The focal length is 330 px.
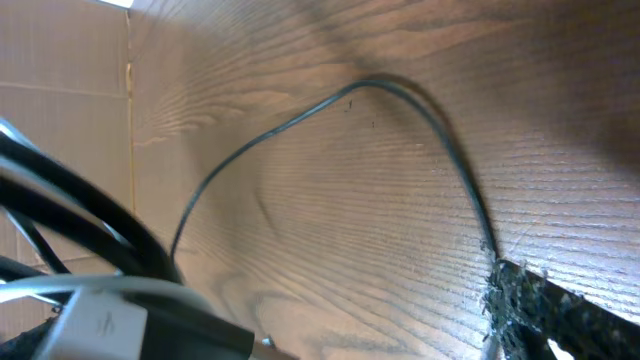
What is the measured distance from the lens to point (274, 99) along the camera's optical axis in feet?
1.01

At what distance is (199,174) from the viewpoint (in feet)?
1.51

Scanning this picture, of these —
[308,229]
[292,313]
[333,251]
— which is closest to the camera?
[333,251]

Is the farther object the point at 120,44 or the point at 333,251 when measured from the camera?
the point at 120,44

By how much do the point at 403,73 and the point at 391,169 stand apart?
6.0 centimetres

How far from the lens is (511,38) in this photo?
0.502ft

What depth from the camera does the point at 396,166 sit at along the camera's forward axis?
0.674 feet

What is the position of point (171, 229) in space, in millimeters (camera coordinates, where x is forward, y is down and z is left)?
(570, 90, 256)

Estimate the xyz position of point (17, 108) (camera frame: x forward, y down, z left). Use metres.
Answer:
(0.671, -0.146, 0.625)

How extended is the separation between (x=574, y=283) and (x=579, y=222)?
2.6cm

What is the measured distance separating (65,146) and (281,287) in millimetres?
697

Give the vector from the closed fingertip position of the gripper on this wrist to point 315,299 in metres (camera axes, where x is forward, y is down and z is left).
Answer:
(0.177, 0.067, 0.001)

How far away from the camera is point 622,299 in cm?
12.6

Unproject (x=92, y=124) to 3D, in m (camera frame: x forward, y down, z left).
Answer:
(0.753, -0.126, 0.526)

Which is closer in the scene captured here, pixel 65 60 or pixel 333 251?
pixel 333 251

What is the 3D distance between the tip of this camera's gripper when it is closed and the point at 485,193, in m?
0.11

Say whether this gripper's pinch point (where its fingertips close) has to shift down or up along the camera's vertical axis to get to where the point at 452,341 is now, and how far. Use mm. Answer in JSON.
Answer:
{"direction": "down", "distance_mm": 57}

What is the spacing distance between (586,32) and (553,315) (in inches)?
4.94

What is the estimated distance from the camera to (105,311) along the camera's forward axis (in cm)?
7.4

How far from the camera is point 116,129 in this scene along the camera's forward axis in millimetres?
786

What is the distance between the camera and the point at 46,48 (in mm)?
696

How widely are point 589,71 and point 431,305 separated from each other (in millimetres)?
139

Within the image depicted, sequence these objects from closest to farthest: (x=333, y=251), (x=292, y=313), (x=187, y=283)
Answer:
(x=333, y=251), (x=292, y=313), (x=187, y=283)

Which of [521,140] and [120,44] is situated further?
[120,44]

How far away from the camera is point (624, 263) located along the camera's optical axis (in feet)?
0.41

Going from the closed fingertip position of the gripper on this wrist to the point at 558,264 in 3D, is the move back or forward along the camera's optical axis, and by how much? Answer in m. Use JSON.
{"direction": "forward", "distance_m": 0.047}

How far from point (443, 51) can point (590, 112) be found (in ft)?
0.25
